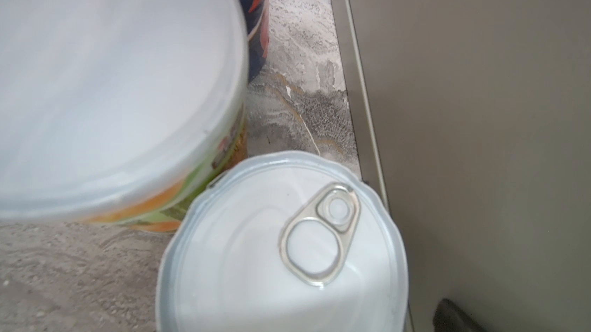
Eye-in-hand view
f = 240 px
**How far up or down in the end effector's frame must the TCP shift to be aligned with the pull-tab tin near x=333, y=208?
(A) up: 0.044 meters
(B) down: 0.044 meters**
(A)

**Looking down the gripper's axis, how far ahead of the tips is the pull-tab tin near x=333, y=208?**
0.006 meters.

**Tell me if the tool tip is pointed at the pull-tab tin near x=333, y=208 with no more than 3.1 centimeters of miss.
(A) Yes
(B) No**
(B)

